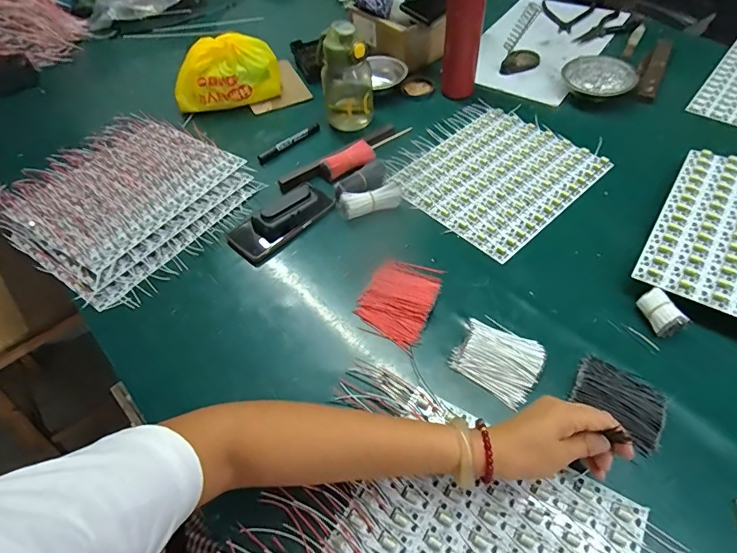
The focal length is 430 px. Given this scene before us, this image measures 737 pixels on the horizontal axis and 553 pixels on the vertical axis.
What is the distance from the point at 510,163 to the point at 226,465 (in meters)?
0.608

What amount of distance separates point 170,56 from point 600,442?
1241 mm

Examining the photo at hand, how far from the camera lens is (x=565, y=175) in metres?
0.684

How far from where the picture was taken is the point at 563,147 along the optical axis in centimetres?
72.4

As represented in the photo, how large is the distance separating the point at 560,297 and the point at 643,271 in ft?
0.336

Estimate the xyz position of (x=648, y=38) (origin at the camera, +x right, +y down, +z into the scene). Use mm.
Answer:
(570, -485, 880)

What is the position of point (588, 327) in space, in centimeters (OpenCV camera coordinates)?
(27.1, 6.3, 52.9)

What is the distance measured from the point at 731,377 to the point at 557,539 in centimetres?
27.2

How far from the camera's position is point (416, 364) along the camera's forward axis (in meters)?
0.509

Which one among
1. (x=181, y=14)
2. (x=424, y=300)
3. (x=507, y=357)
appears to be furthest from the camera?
(x=181, y=14)

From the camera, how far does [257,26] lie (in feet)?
3.868

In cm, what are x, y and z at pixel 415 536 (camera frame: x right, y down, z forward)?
(4.3, 24.1, 39.6)

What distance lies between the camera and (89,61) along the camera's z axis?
101.7 centimetres

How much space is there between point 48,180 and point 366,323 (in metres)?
0.585

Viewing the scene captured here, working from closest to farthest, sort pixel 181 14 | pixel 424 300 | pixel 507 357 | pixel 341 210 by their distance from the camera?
pixel 507 357 < pixel 424 300 < pixel 341 210 < pixel 181 14

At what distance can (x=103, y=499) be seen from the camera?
0.820 ft

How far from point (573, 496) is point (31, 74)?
126.2 centimetres

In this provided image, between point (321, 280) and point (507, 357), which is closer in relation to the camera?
point (507, 357)

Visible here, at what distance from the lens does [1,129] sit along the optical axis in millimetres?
1000

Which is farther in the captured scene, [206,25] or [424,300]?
[206,25]

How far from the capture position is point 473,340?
50.4cm

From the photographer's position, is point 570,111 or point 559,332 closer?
point 559,332

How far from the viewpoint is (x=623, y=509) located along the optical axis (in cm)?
40.5
